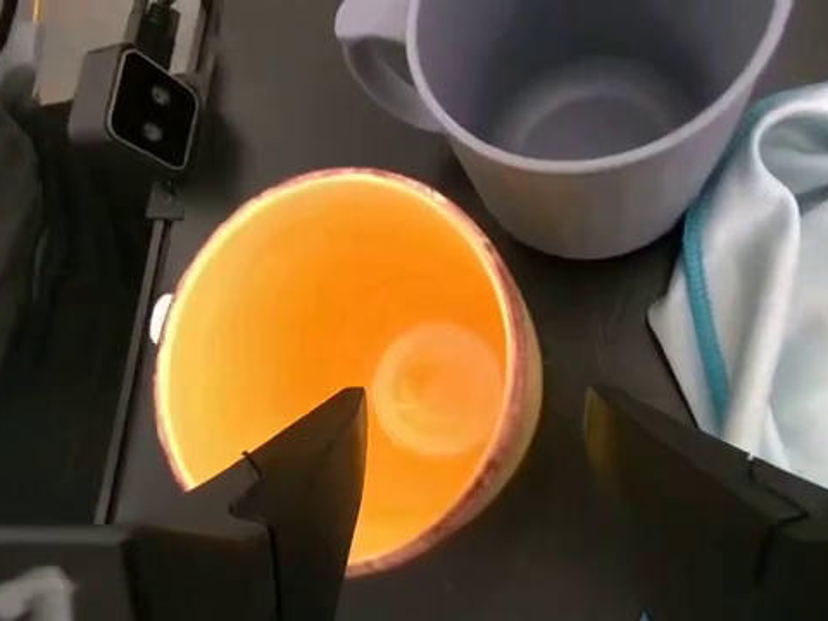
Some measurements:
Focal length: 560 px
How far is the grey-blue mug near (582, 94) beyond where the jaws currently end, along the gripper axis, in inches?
5 in

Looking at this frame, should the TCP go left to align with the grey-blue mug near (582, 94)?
no

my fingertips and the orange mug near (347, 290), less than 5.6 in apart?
yes

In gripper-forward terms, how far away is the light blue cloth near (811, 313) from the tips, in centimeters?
6 cm

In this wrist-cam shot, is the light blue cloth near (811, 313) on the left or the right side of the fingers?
right

